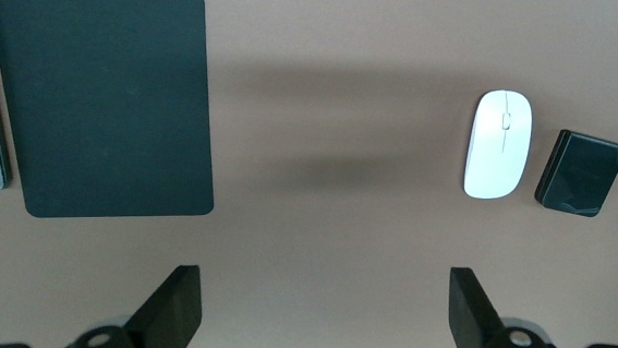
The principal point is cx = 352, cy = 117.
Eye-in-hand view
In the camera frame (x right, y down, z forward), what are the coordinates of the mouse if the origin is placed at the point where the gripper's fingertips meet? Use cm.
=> [15.1, -3.6, 23.6]
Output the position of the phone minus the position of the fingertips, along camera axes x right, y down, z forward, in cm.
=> [25.0, -0.4, 27.3]
